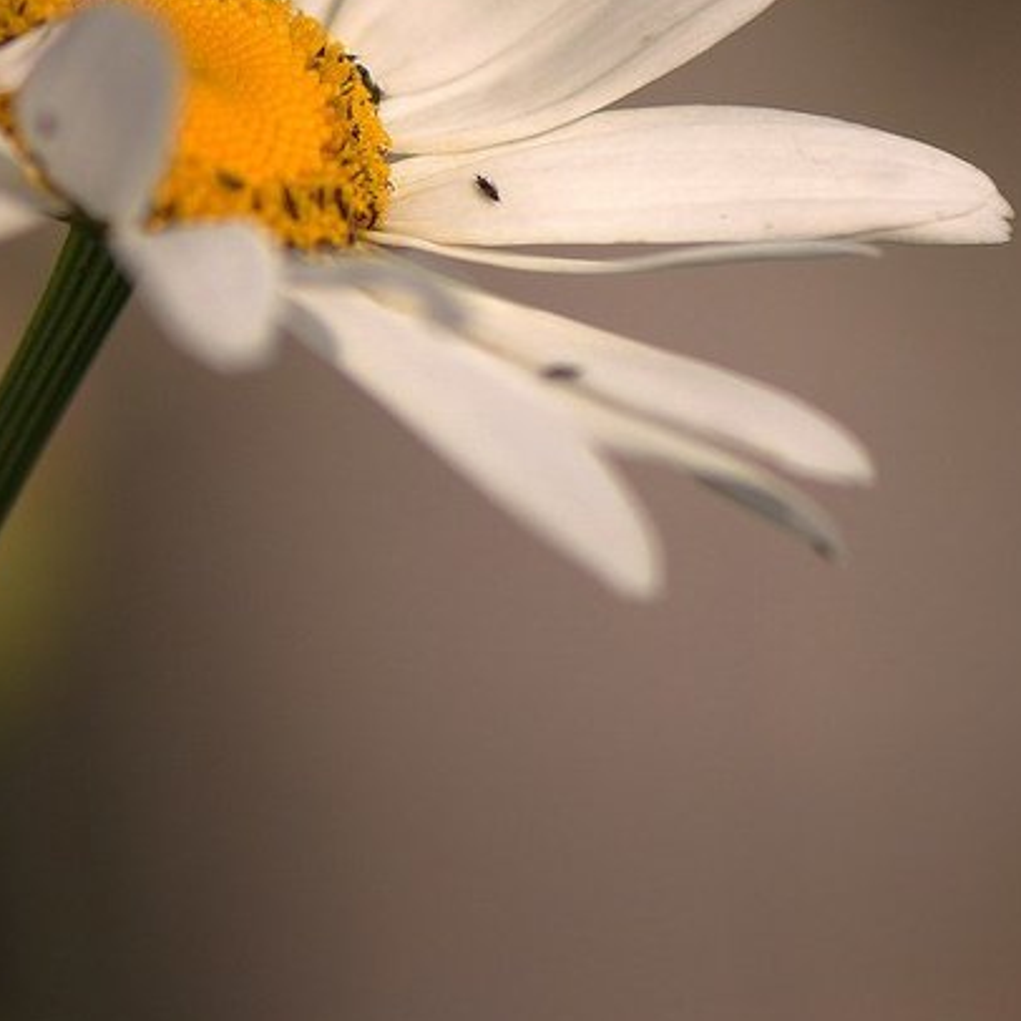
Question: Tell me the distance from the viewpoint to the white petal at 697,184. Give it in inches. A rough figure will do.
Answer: 5

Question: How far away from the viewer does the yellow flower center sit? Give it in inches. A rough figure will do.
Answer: 5

